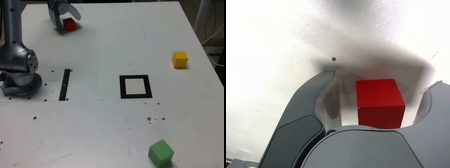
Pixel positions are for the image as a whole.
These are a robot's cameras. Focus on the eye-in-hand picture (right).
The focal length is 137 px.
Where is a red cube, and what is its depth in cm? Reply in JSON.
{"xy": [380, 103], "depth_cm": 11.5}
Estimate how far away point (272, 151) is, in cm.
6.3
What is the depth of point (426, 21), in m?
0.11
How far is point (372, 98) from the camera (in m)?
0.12
